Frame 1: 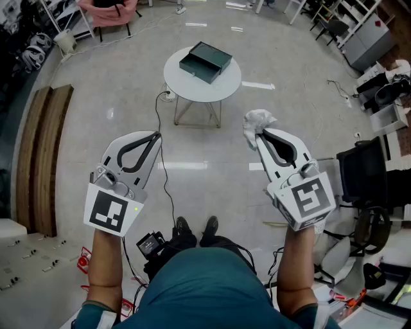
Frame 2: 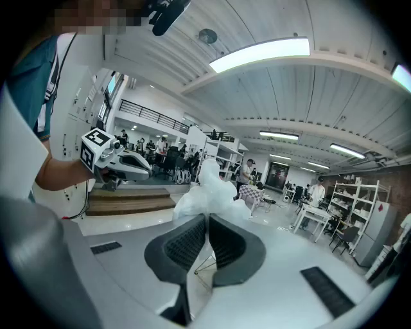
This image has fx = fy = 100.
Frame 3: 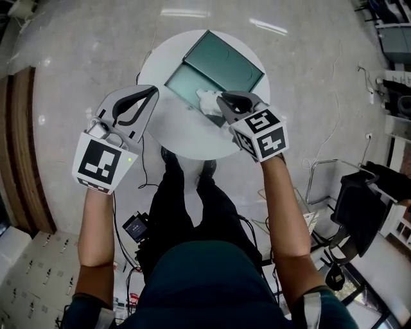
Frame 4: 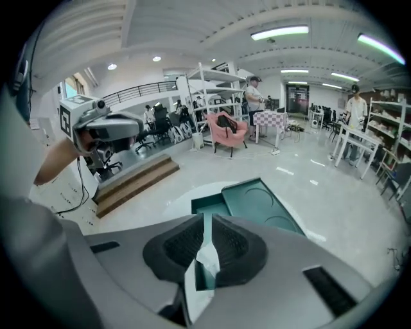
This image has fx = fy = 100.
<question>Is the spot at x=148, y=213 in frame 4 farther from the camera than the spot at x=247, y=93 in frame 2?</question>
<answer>No</answer>
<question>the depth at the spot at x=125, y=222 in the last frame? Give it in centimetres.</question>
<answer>Approx. 105 cm</answer>
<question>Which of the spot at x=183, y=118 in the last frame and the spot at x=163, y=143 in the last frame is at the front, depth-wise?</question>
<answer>The spot at x=163, y=143 in the last frame</answer>
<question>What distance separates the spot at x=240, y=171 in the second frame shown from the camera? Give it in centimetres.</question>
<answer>Approx. 350 cm</answer>
